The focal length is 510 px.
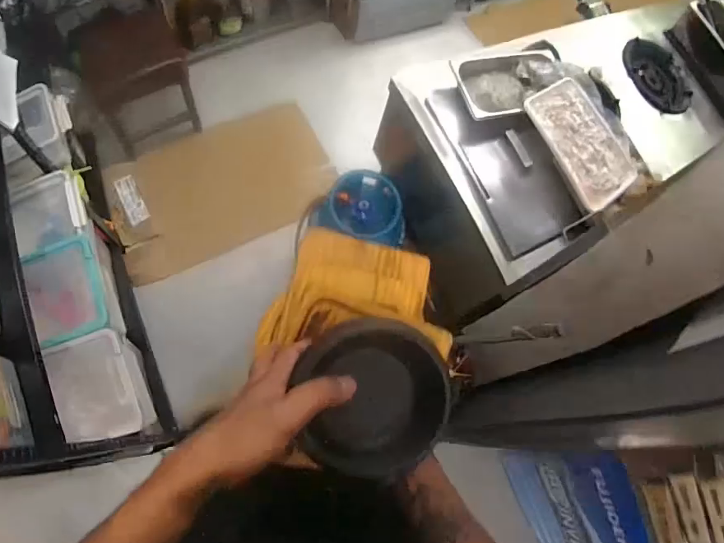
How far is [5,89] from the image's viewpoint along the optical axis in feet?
2.59

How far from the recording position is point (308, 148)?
77.50 inches

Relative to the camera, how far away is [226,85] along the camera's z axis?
1866mm

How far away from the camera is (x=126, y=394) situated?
3.039ft

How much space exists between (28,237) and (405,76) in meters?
1.02

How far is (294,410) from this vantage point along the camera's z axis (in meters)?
0.35

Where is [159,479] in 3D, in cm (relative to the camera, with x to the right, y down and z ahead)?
(-13.9, 15.6, 32.6)

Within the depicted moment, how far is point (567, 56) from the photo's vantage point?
1355mm

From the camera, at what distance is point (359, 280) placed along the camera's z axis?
0.55m

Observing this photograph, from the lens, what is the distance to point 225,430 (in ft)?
1.10

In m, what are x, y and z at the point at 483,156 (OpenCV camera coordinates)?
(0.288, -0.259, 1.138)

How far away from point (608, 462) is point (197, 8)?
2034 mm

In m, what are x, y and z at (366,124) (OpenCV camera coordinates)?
(0.028, -0.603, 2.042)

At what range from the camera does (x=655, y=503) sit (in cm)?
37.6
